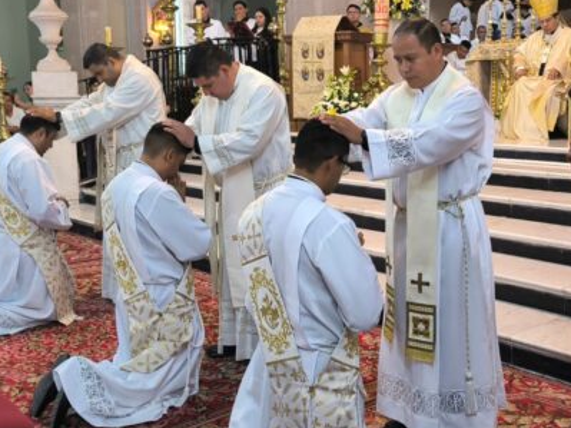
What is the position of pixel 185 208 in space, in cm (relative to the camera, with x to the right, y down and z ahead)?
(-48, -3, 370)

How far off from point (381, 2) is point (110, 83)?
2196mm

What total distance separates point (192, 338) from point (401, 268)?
1165mm

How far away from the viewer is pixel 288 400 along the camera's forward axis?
2684 millimetres

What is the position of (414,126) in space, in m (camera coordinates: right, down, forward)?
(0.54, -0.37, 3.15)

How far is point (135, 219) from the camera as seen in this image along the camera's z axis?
143 inches

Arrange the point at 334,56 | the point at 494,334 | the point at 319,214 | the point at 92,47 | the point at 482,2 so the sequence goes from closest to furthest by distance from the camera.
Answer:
the point at 319,214 → the point at 494,334 → the point at 92,47 → the point at 334,56 → the point at 482,2

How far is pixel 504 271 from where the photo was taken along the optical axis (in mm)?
5218

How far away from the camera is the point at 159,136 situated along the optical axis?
12.1 ft

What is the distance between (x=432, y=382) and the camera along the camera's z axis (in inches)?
127

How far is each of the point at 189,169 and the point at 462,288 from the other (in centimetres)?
748

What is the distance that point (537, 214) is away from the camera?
6173 millimetres

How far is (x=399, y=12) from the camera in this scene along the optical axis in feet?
28.8

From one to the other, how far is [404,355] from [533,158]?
509 centimetres

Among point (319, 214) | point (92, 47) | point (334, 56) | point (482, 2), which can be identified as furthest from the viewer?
point (482, 2)

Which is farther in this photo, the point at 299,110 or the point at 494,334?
the point at 299,110

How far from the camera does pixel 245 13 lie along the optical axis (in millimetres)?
12278

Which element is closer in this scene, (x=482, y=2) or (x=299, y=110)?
(x=299, y=110)

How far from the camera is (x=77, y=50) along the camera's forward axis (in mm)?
16108

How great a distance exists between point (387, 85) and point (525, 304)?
2.16m

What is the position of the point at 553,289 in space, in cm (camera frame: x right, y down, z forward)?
(171, 49, 475)

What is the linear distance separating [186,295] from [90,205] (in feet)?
21.1

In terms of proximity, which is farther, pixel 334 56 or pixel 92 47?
pixel 334 56
